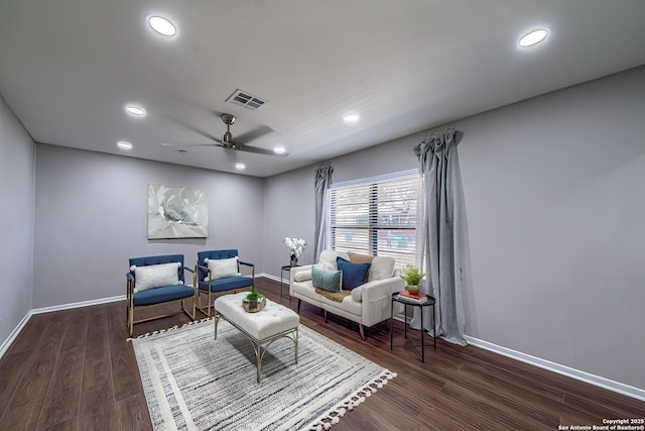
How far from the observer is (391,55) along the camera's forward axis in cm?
185

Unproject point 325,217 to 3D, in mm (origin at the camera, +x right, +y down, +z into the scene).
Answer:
(48, 39, 4680)

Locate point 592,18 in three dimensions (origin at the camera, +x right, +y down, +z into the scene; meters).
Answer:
(1.67, -1.22, 1.51)

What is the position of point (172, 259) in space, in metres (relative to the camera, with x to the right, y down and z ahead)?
(-2.31, 0.68, 3.77)

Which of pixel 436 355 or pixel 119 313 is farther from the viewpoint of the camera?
pixel 119 313

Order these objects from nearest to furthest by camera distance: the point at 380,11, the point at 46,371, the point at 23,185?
the point at 380,11, the point at 46,371, the point at 23,185

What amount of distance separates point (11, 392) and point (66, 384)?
0.34 m

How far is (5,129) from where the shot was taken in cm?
252

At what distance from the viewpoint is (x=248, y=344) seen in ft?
9.14

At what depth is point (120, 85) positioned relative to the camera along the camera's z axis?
7.29ft

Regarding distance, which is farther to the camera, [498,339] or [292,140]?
[292,140]

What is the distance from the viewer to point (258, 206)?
6.36 m

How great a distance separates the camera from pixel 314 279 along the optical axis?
3547 mm

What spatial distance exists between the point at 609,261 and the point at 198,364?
12.6 ft

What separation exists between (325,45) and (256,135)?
1971mm

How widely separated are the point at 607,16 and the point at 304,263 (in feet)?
15.7

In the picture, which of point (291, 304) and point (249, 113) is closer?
point (249, 113)

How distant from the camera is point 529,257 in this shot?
247 centimetres

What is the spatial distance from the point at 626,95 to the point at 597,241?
124 centimetres

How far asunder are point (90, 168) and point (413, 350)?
18.7 ft

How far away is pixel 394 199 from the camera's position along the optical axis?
12.2 ft

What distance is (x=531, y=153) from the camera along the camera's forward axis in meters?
2.48

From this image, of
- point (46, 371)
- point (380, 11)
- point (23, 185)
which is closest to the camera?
point (380, 11)
